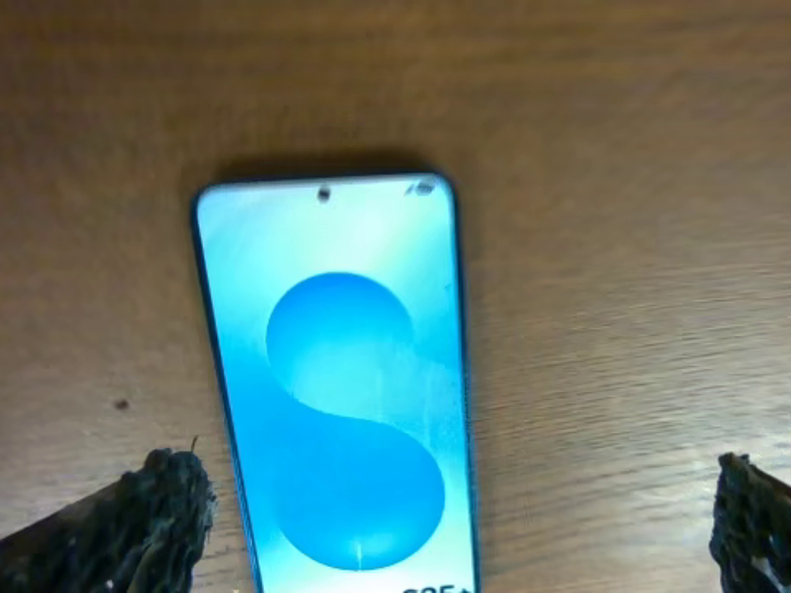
Pointing the fingers straight at the phone seen at (330,252) calls for a shift of 4.0 cm to the left and 1.6 cm up.
Moving straight along its axis, the tool tip reaches the level of the phone seen at (330,252) after 7.3 cm.
